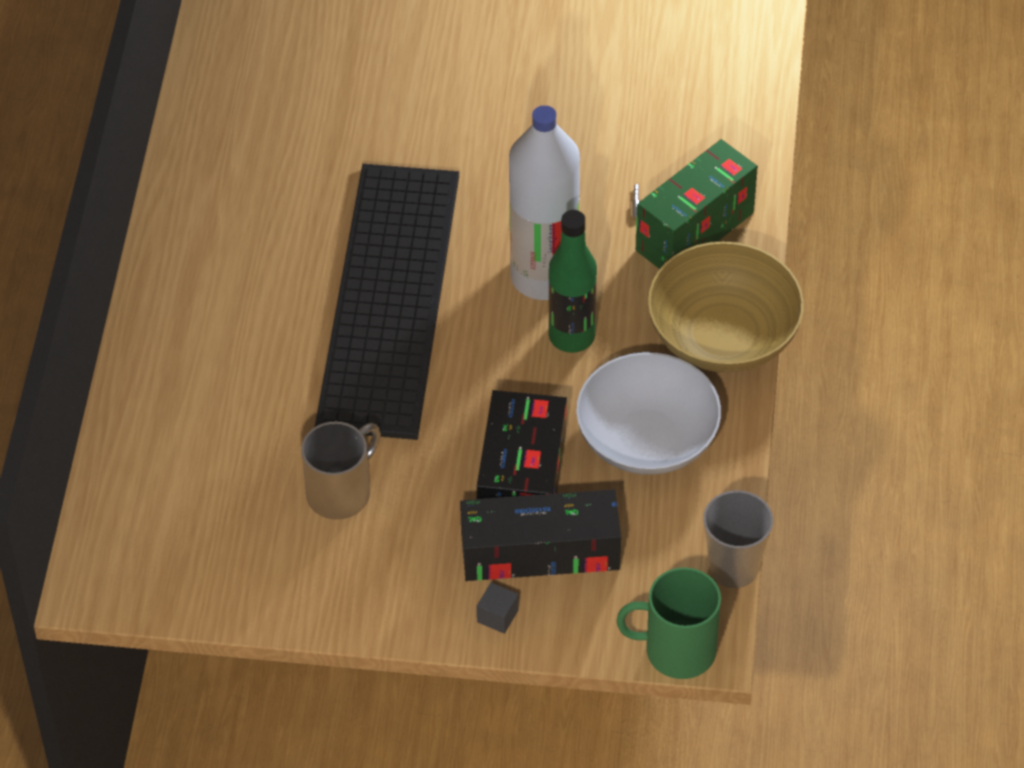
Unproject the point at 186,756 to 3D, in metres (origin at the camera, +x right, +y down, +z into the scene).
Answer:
(-0.459, 0.525, 4.582)

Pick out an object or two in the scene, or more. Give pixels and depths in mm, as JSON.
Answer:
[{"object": "block", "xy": [497, 608], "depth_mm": 3866}, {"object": "bottle", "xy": [540, 199], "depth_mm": 4030}]

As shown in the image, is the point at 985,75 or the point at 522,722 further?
the point at 985,75

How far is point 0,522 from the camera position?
370.7 centimetres

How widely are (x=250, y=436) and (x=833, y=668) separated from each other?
1.05 metres

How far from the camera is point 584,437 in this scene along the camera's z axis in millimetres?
4004

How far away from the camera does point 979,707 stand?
15.160 ft

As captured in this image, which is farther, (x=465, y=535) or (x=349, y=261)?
(x=349, y=261)

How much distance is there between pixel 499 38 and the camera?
4465 mm

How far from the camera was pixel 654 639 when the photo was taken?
381.3cm

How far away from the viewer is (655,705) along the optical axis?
4626mm

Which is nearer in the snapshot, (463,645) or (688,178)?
(463,645)

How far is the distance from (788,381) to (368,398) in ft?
3.52

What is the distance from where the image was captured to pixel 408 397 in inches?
160.58

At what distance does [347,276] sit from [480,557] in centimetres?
49.4

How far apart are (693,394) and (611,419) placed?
0.11 meters

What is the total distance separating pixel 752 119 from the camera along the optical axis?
4373mm

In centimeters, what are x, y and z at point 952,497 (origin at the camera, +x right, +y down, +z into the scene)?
(65.6, 16.9, 483.7)
